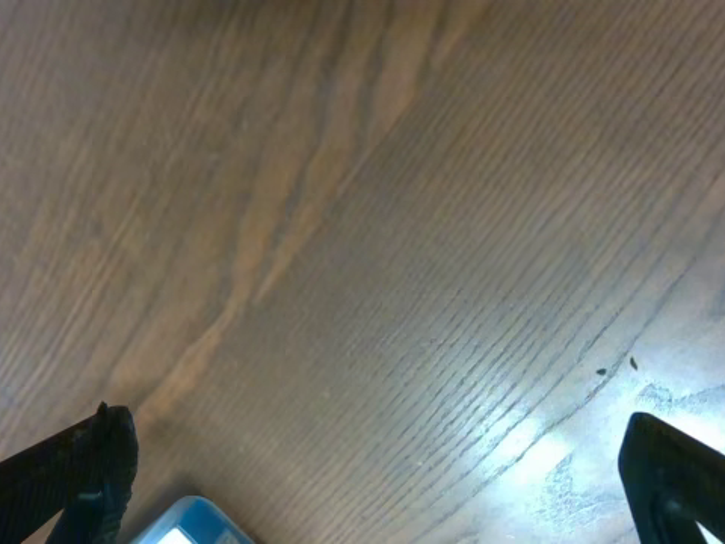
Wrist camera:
**How far is point <441, 80> from point <305, 455> in inches? Just the number.**
8.6

**distance from camera to point <570, 349> in inches? Just the number.**
9.5

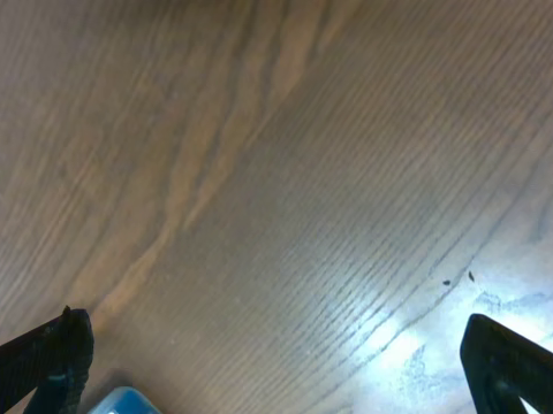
**How far is point <131, 73> from point <165, 227> in inches? Just the number.**
4.3

**distance from camera to point <351, 166> in inches? Just the number.**
9.4

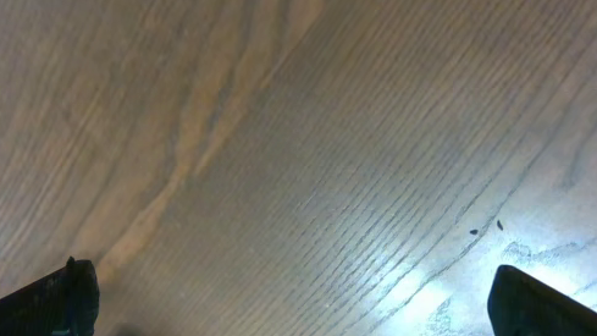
**How far is point <44, 270> from point <231, 82> in inches? Just the number.**
8.7

**distance from camera to point <520, 26> in inches? Just the number.**
8.4

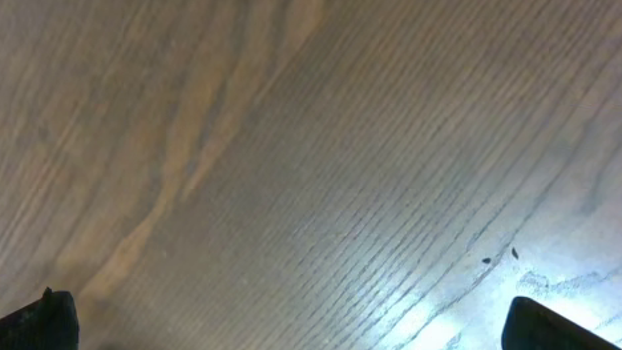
**How far is point <245, 44> from point <570, 293> in inches? Just the number.**
9.0

**distance from camera to point <79, 59> in inches? Just the number.**
10.1

